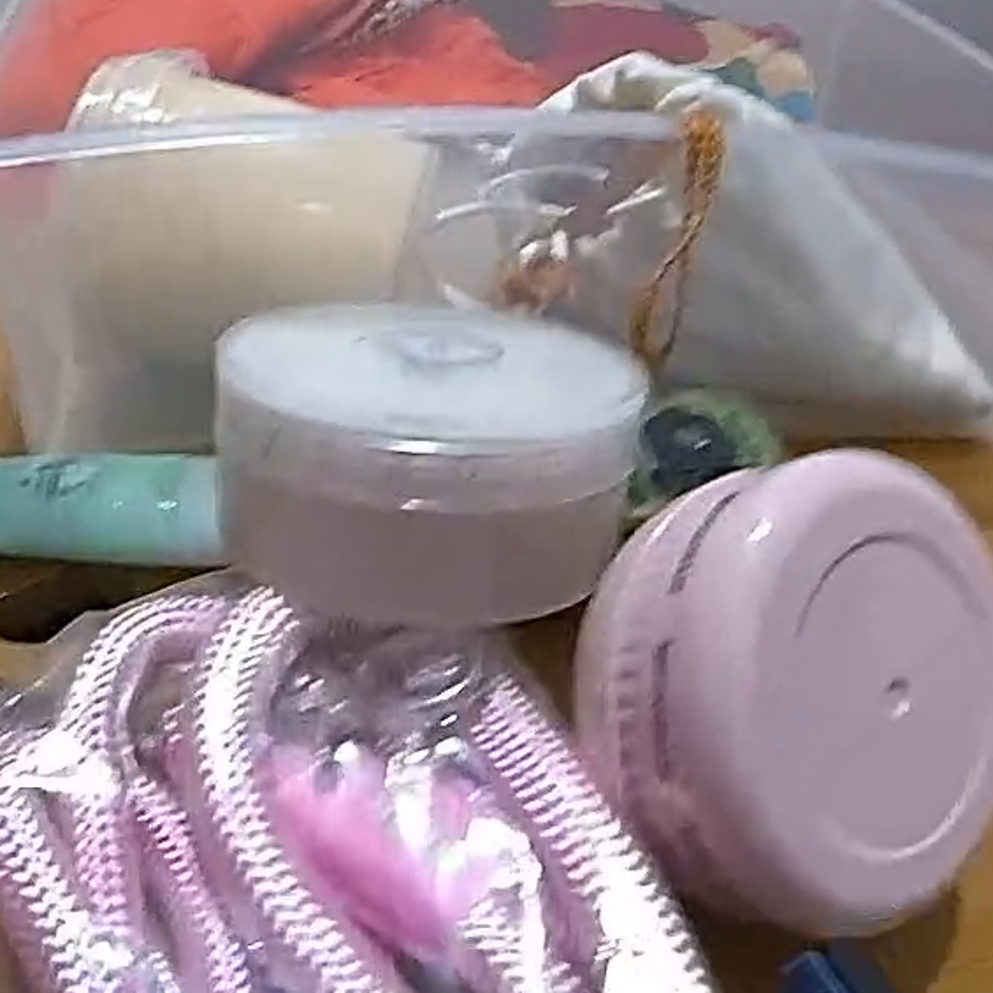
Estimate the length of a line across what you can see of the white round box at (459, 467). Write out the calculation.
Actual size ≈ 5.6 cm
Endpoints: (217, 457), (631, 475)
Size in pixels = √((631 − 217)² + (475 − 457)²) = 414 px
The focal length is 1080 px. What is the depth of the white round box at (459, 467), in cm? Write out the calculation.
Distance = focal length × actual size ÷ size in pixels = 1080 × 5.6 ÷ 414 = 14.6 cm
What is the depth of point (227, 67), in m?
0.273
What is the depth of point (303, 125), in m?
0.154
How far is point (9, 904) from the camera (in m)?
0.119
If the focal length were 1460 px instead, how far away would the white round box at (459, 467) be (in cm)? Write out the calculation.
Distance = focal length × actual size ÷ size in pixels = 1460 × 5.6 ÷ 414 = 19.7 cm
